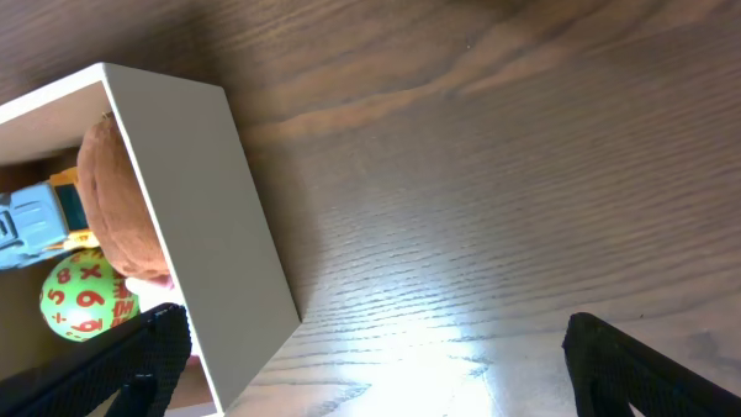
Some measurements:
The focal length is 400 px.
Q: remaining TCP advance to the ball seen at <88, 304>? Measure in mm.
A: 141 mm ahead.
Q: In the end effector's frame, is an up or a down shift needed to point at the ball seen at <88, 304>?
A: Go down.
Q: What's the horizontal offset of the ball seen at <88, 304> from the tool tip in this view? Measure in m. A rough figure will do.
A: Should be 0.20 m to the left.
